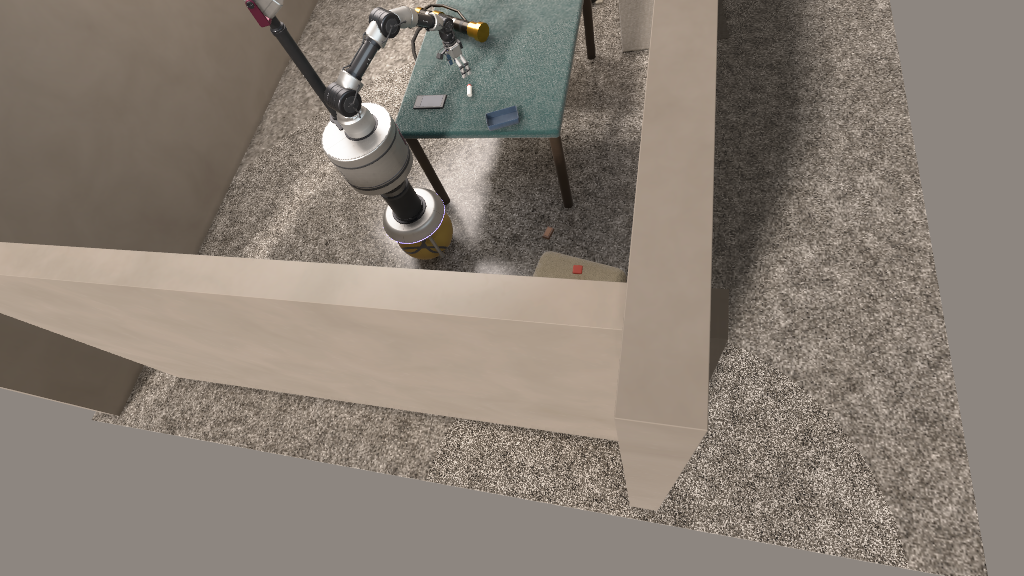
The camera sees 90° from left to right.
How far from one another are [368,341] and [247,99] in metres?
3.228

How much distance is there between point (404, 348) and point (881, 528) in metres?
2.080

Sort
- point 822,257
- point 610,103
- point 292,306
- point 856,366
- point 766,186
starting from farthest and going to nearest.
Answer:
point 610,103 → point 766,186 → point 822,257 → point 856,366 → point 292,306

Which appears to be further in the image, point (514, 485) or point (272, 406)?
point (272, 406)

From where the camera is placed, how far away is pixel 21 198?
102.78 inches

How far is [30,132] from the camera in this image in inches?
103.47

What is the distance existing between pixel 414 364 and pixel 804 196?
7.641 ft

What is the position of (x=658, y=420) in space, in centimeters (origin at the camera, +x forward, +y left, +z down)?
(68.8, -19.4, 17.5)

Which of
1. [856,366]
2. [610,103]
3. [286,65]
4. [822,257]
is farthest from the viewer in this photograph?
[286,65]

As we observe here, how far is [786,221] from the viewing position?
2806mm

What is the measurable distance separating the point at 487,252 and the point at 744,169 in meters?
1.566

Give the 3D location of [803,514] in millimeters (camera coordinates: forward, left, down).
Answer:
(2214, -1241, 965)

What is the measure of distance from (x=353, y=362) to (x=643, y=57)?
9.370ft

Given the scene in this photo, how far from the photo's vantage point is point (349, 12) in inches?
176.85

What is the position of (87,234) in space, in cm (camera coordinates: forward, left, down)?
(292.4, 238.7, -30.1)

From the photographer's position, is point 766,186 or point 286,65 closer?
point 766,186

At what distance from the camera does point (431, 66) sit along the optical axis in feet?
9.427

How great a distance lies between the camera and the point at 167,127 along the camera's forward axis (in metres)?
3.347

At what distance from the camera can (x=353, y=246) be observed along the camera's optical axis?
11.039 ft

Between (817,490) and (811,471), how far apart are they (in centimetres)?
7.8

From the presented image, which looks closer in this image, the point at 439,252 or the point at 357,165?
the point at 357,165

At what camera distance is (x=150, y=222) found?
3280mm

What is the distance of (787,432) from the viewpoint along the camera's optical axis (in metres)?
2.363
